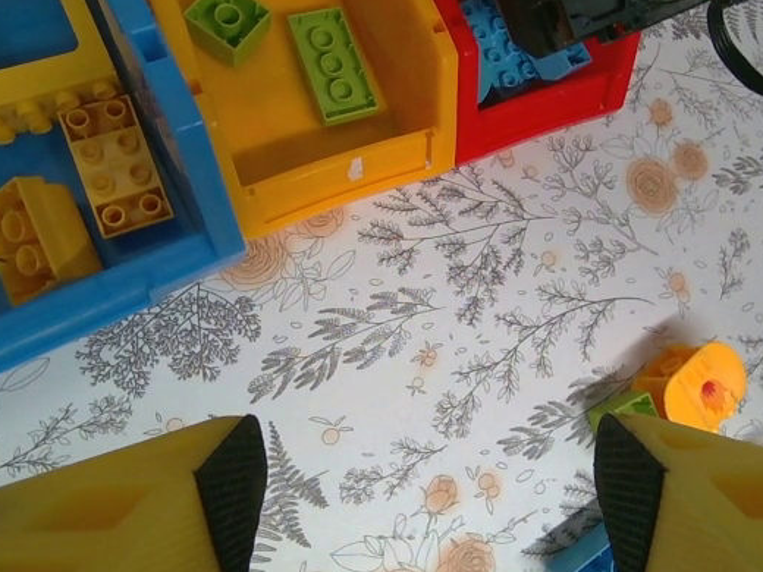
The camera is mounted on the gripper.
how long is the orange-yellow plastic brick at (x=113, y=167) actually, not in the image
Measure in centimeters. ~6.8 cm
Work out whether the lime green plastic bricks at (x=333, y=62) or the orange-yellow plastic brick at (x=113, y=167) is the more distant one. the lime green plastic bricks
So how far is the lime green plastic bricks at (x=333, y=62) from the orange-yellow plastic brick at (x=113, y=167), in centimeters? ~12.8 cm
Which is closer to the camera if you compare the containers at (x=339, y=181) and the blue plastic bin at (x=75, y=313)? the blue plastic bin
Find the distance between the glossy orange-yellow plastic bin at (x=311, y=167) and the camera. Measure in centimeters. ~26.6 cm
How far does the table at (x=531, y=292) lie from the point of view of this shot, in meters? ~0.336 m
